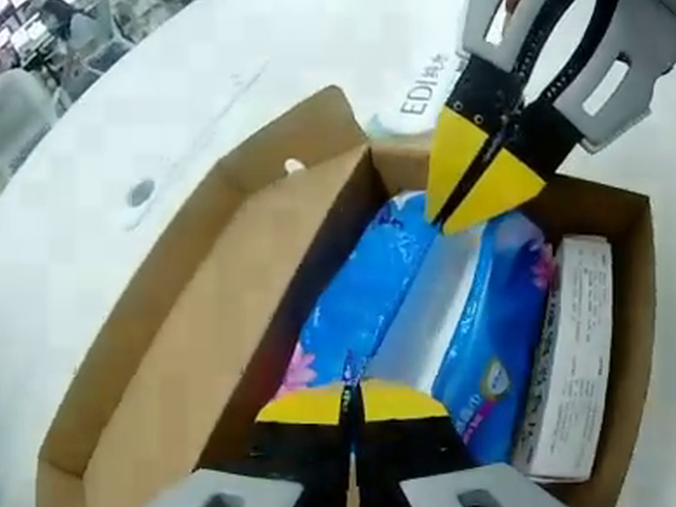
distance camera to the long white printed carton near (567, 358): 0.133 m.
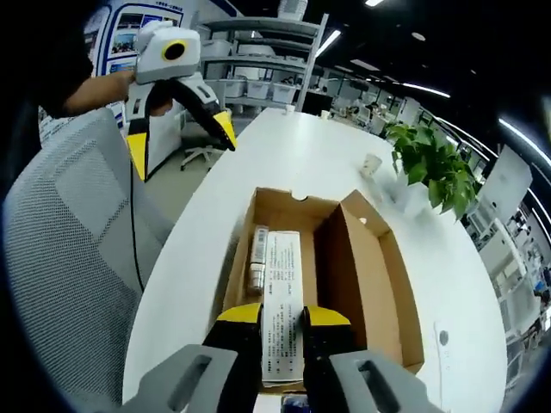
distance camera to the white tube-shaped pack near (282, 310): 0.109 m.
